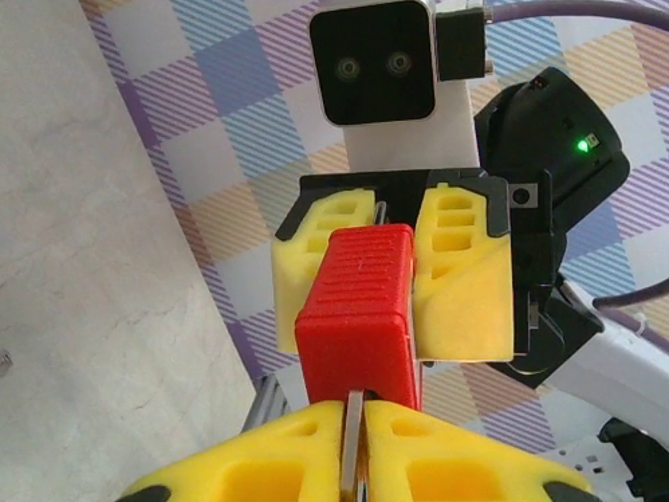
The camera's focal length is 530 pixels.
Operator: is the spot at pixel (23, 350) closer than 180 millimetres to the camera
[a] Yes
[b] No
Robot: b
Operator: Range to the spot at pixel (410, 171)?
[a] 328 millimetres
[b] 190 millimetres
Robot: b
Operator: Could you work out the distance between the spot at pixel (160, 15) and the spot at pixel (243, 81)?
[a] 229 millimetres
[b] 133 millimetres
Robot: b
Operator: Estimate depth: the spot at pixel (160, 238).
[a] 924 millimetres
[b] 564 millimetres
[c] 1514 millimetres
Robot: b
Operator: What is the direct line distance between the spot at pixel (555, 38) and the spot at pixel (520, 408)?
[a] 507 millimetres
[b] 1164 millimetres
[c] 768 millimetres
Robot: a
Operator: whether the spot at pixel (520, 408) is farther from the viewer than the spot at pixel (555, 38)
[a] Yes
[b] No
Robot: a
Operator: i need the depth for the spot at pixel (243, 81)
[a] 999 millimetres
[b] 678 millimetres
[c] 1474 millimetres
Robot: b
